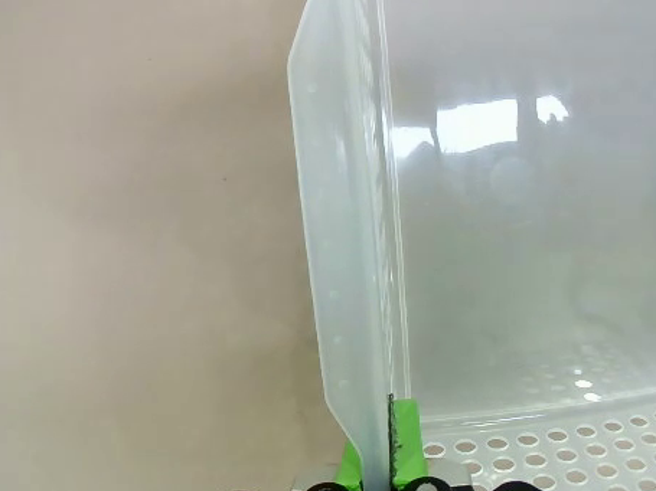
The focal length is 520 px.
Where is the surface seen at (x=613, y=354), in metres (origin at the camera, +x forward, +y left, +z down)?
(0.182, -0.113, 0.043)

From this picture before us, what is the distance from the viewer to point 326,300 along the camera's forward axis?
0.340 ft

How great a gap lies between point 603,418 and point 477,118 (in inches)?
4.83

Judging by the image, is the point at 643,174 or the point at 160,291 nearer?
the point at 643,174

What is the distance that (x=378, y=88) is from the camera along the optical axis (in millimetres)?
168

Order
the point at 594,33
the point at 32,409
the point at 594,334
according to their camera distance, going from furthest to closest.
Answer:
the point at 32,409 > the point at 594,334 > the point at 594,33

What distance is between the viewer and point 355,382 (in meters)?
0.103

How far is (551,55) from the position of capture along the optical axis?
15.9 centimetres

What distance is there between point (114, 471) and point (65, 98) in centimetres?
16.9

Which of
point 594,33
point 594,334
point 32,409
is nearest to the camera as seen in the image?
point 594,33

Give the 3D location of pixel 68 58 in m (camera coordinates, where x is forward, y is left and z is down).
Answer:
(0.175, 0.100, -0.072)

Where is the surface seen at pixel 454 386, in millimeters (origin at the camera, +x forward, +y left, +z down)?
(192, -49, 54)

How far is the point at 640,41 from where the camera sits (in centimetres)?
15.3

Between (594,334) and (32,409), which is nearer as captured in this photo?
(594,334)

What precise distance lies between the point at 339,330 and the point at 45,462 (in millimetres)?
214

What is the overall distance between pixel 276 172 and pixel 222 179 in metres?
0.019

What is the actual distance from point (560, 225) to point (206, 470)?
0.179m

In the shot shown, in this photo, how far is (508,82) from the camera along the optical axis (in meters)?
0.163

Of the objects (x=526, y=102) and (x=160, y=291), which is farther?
(x=160, y=291)

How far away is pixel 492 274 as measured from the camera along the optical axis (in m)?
0.180

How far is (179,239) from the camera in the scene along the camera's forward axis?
7.39 inches

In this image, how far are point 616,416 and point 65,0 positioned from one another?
0.267 meters

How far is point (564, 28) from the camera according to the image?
0.156 meters
